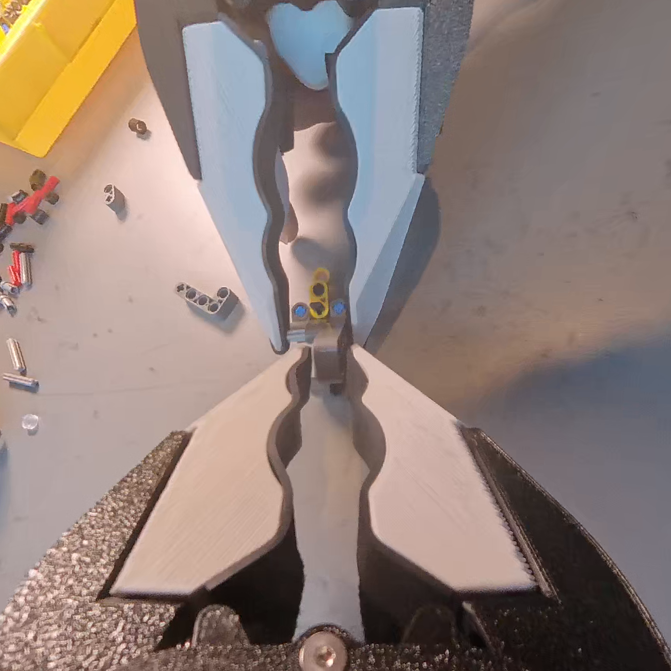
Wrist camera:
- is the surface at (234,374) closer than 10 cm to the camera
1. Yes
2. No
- 2
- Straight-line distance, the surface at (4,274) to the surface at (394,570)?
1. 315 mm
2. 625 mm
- 1
